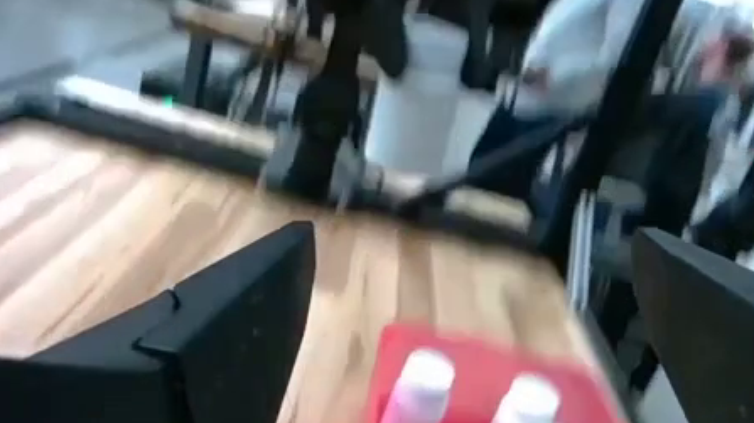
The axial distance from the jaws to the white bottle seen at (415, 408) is two hundred millimetres.
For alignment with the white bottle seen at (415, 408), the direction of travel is left.
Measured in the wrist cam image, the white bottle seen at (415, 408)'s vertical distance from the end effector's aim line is two hundred thirty-six millimetres down.
